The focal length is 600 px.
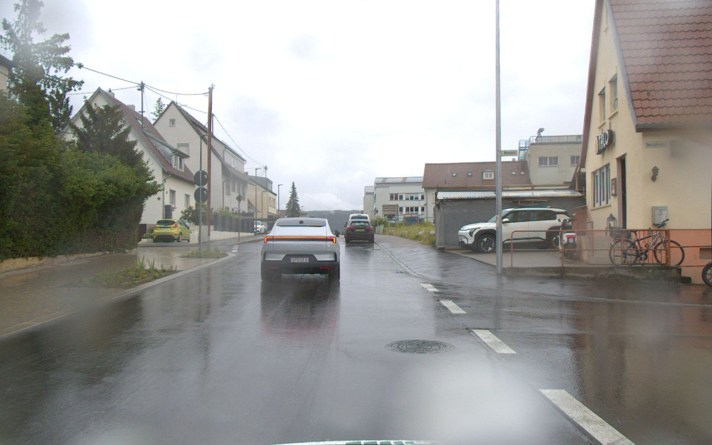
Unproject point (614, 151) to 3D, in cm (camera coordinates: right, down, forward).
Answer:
(815, -209, 1932)

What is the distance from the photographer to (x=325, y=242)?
1416 centimetres

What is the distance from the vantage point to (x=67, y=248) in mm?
18894

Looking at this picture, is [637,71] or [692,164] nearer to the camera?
[692,164]

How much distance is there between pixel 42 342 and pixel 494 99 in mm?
13741

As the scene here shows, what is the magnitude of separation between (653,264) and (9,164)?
1544 cm

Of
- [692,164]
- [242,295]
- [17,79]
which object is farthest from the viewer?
[17,79]

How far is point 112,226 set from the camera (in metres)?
22.6

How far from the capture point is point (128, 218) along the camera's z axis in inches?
948

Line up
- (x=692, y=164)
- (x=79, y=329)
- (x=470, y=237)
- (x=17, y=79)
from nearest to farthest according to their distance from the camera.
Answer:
(x=692, y=164) → (x=79, y=329) → (x=470, y=237) → (x=17, y=79)

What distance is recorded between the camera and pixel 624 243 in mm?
14815

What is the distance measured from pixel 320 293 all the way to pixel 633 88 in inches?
401

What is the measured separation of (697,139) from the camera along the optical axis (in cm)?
1567

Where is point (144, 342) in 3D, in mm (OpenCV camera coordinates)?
(-8132, 4384, 22367)

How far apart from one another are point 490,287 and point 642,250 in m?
4.49

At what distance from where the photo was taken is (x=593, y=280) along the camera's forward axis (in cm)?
1464

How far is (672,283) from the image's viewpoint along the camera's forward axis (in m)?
14.4

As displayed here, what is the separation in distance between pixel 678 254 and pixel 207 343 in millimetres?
13235

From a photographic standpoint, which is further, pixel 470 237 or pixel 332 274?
pixel 470 237

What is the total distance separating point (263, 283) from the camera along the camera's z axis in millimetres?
14135

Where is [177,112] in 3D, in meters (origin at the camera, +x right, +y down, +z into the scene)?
(-18.44, -10.14, 60.01)

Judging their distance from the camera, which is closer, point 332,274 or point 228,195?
point 332,274

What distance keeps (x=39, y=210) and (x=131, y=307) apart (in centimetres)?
723
